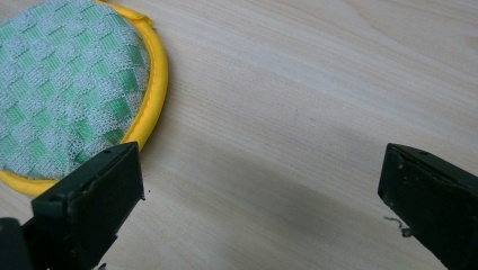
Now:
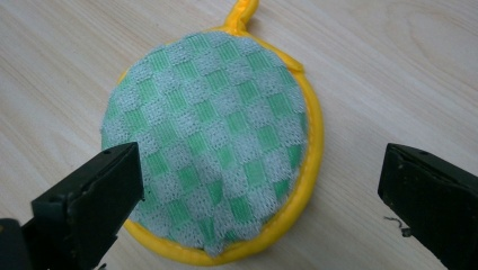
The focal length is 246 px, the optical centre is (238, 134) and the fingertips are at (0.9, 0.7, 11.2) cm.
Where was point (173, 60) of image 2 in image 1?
[19, 28]
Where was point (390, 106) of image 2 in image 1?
[228, 34]
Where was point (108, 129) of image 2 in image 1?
out of view
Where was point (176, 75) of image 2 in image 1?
[23, 40]
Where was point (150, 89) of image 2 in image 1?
[2, 55]
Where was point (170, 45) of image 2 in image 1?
[16, 16]
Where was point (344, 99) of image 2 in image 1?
[191, 38]
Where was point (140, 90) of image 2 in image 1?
out of view
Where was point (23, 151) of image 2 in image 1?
out of view
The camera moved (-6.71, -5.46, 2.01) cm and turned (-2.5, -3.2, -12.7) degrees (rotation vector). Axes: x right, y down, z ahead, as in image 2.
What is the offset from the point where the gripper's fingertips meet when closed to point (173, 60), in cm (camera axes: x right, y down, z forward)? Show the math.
Match in image 1: (19, 28)
Lens distortion: small
Without the rotation = (19, 28) rotated by (2.5, 3.2, 12.7) degrees = (66, -23)
Shift in x = 66 - 173 = -107 px
Pixels from centre = 66 - 238 = -172 px
Depth = (focal length × move right - pixels from centre × move ahead) / shift = (246 × (-6.71) - (-172) × 2.01) / (-107) = (-1650.66 - (-345.72)) / (-107) = -1304.94 / (-107) = 12.2 cm
Right of the camera = (x - centre x) × depth / focal length = (173 - 238) × 12.2 / 246 = -3.2 cm
Down from the camera = (y - centre y) × depth / focal length = (60 - 134) × 12.2 / 246 = -3.7 cm
From the fingertips = (right, down, depth) - fingertips = (-3.2, -3.7, 12.2) - (0.9, 0.7, 11.2) = (-4.1, -4.4, 1.0) cm
If I closed now, would that point be between the fingertips? no
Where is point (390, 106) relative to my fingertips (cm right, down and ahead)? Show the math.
Match in image 1: (228, 34)
Lens distortion: small
Without the rotation = (228, 34) rotated by (2.5, 3.2, 12.7) degrees = (265, 23)
Shift in x = 265 - 390 = -125 px
Pixels from centre = 265 - 238 = 27 px
Depth = (focal length × move right - pixels from centre × move ahead) / shift = (246 × (-6.71) - 27 × 2.01) / (-125) = (-1650.66 - 54.27) / (-125) = -1704.93 / (-125) = 13.6 cm
Right of the camera = (x - centre x) × depth / focal length = (390 - 238) × 13.6 / 246 = 8.4 cm
Down from the camera = (y - centre y) × depth / focal length = (106 - 134) × 13.6 / 246 = -1.5 cm
From the fingertips = (right, down, depth) - fingertips = (8.4, -1.5, 13.6) - (0.9, 0.7, 11.2) = (7.5, -2.2, 2.4) cm
If I closed now, would that point be between the fingertips? no
